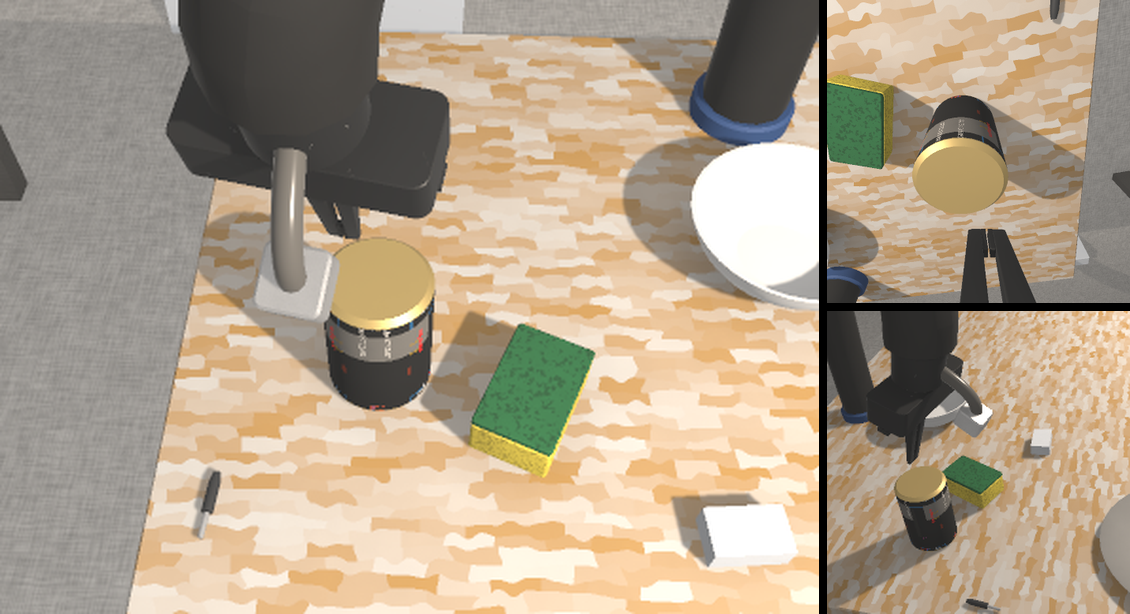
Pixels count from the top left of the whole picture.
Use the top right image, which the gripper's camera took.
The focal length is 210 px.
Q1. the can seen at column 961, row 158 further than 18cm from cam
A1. Nope.

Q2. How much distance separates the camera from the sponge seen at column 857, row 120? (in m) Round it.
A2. Around 0.20m.

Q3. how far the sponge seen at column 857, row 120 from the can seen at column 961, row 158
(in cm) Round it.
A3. Around 13cm.

